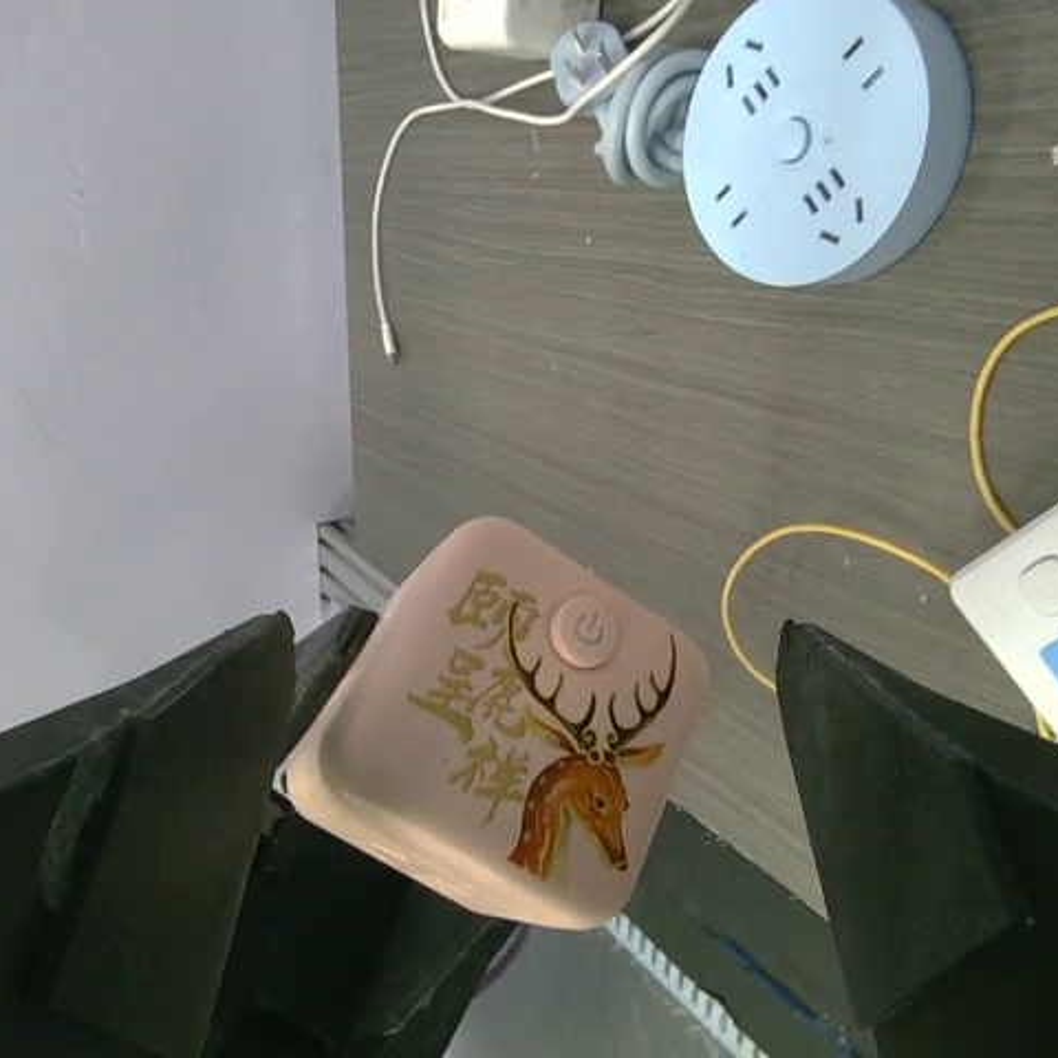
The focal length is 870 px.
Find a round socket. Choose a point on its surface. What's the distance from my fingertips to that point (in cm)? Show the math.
Where the fingertips would meet: pixel (529, 632), depth ~ 14.9 cm
Round socket: pixel (829, 137), depth ~ 29.0 cm
Forward = object depth - fingertip depth = 29.0 - 14.9 = 14.1 cm
Right of the fingertips ~ 9.9 cm
Down from the fingertips ~ -15.0 cm
Distance = sqrt(forward**2 + right**2 + down**2) = sqrt(14.1**2 + 9.9**2 + (-15.0)**2) = 22.8 cm
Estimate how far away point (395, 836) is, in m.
0.134
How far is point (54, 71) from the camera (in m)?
0.574
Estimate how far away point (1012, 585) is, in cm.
26.3
